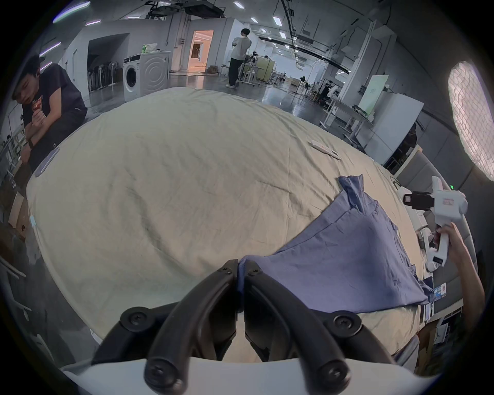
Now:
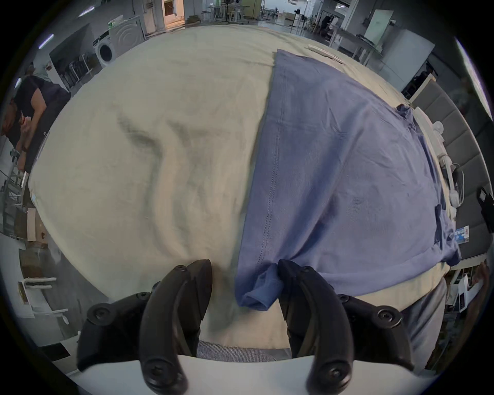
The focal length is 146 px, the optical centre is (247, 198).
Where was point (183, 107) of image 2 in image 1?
[211, 241]
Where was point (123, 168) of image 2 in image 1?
[162, 287]
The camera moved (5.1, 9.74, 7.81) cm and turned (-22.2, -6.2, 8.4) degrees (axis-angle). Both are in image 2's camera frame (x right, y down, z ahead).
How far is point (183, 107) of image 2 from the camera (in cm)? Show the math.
Match in image 1: (211, 241)
Lens distortion: too large to triangulate
Estimated depth ≈ 14.6 cm
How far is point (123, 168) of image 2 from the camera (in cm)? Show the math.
Match in image 1: (162, 287)
Lens distortion: too large to triangulate
Estimated depth ≈ 11.7 cm
